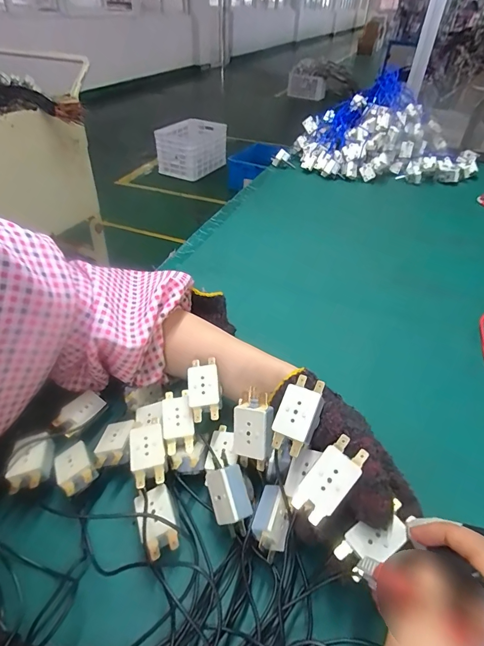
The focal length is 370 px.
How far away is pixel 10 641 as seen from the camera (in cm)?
22.8

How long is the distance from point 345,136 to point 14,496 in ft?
3.415

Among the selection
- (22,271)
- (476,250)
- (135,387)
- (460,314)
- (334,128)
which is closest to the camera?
(22,271)

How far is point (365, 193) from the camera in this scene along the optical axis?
90.7 cm

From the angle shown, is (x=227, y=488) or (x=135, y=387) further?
(x=135, y=387)

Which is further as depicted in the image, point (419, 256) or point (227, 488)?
point (419, 256)

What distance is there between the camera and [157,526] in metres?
0.279

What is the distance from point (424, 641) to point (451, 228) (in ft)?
2.618

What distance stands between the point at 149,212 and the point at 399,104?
6.031ft

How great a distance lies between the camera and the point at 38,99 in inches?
46.97

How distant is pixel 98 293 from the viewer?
0.330 m

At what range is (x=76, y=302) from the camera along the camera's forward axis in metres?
0.306

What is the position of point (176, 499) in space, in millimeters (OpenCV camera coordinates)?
(-54, 145, 305)

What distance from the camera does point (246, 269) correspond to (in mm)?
632

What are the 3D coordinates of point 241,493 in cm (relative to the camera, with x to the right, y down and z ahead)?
(-0.1, 12.9, 28.0)

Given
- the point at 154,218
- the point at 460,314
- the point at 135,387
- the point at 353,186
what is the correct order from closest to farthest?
the point at 135,387 < the point at 460,314 < the point at 353,186 < the point at 154,218

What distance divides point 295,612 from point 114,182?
8.732ft

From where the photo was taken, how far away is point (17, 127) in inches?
46.20

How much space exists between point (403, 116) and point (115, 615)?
1.110 metres

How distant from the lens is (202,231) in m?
0.672

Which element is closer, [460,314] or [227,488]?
[227,488]

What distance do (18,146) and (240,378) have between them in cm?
125.6

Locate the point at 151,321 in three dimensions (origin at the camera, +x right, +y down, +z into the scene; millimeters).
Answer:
(-83, -2, 340)
